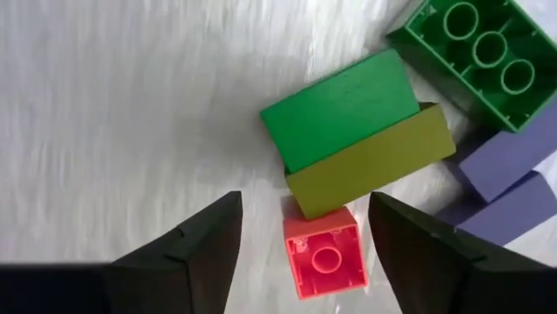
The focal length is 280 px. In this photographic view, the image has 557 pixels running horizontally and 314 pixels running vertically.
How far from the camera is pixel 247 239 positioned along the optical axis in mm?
147

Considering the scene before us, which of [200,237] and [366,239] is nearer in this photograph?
[200,237]

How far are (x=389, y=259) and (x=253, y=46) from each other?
0.101 metres

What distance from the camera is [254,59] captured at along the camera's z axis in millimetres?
127

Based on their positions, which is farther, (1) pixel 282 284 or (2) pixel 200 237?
(1) pixel 282 284

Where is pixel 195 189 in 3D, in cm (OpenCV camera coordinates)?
(-4.1, 1.6, 14.1)

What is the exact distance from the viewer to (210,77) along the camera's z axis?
0.129 m

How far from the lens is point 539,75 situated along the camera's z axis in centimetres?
11.3

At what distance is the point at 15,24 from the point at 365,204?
17.9cm

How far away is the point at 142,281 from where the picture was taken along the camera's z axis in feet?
0.139

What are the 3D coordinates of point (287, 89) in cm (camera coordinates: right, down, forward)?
(0.4, -3.1, 13.1)

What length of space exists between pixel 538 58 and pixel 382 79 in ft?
0.196

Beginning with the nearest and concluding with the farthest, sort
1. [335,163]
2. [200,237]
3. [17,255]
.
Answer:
[200,237] < [335,163] < [17,255]

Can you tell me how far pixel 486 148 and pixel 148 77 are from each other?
153 millimetres

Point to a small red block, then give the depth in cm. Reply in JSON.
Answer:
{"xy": [325, 253], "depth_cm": 12.5}

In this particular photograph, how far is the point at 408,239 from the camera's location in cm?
8.1

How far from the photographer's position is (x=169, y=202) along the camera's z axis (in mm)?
142

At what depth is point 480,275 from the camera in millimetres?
56
